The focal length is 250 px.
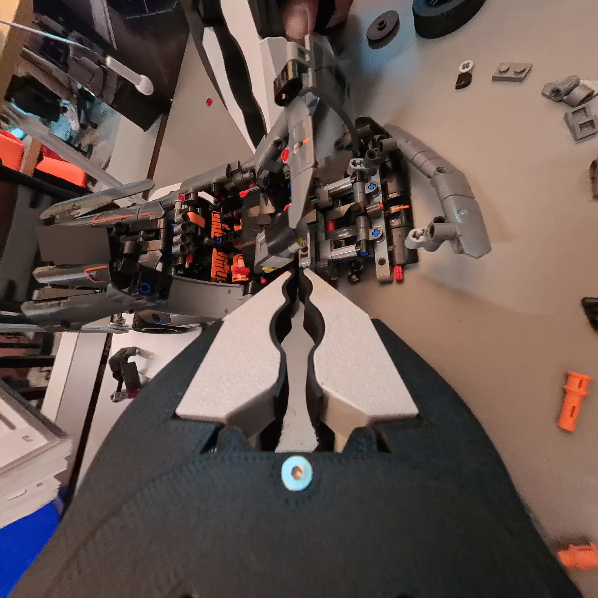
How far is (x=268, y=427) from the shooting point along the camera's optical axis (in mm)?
182

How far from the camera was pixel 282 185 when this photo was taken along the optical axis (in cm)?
16.7

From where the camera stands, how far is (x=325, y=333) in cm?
8.9

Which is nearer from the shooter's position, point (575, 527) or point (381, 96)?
point (575, 527)

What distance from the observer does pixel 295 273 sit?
12.7cm

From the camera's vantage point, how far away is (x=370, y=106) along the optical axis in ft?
0.625

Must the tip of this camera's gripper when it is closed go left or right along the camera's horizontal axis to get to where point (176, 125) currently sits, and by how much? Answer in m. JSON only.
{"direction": "left", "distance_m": 0.171}

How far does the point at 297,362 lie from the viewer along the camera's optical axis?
182mm

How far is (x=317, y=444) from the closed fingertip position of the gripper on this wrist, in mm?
111

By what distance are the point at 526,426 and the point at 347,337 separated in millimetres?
101

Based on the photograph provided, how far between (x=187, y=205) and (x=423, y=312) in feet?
0.612

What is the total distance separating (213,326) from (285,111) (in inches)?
4.12

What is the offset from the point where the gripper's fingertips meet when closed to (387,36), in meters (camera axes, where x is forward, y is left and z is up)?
(0.040, -0.067, 0.185)

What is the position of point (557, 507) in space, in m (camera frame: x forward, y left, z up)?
(0.105, -0.108, -0.087)

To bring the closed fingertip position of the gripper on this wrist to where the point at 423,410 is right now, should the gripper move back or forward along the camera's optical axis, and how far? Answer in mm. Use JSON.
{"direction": "back", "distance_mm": 87}

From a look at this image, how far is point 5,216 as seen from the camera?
85.0 cm

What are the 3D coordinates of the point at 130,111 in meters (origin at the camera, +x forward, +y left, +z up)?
(0.365, 0.245, 0.273)

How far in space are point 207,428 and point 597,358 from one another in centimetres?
15.6

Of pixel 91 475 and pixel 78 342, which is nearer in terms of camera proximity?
pixel 91 475

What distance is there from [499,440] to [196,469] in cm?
13.8

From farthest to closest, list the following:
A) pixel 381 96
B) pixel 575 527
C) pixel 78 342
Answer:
pixel 78 342
pixel 381 96
pixel 575 527

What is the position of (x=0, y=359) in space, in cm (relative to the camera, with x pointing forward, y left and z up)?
(132.0, 157.1, -31.7)

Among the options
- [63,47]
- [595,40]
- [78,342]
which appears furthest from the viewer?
[78,342]

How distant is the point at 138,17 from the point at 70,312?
40.2cm

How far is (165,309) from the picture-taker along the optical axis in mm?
149

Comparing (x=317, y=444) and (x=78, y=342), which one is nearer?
(x=317, y=444)

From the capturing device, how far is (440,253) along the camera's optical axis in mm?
146
